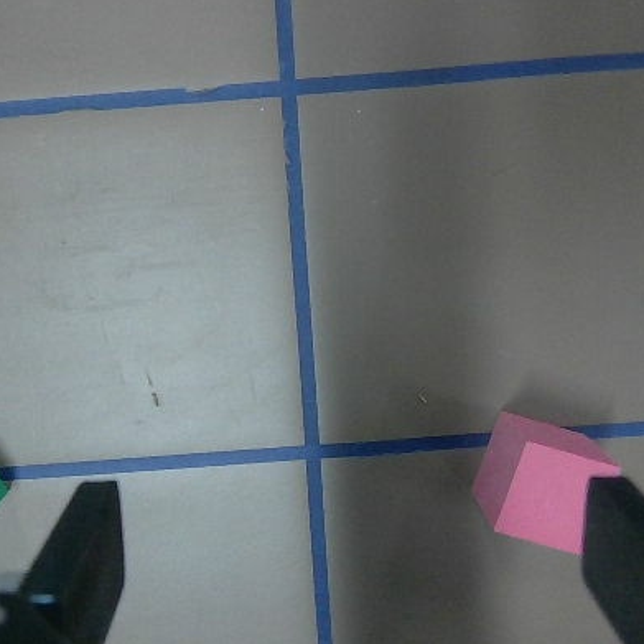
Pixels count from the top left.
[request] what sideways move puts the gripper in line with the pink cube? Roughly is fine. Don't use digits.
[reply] right: thirteen centimetres
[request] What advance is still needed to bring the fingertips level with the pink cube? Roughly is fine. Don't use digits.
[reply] twenty-eight centimetres
